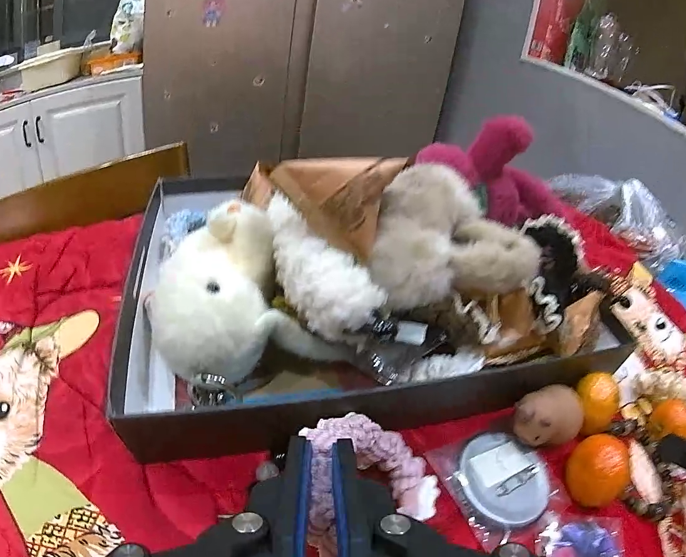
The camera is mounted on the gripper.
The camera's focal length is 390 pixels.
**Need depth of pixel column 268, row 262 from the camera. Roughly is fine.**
~7 in

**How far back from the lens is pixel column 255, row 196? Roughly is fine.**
~11 in

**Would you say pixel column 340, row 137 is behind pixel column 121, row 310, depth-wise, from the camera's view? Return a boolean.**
true

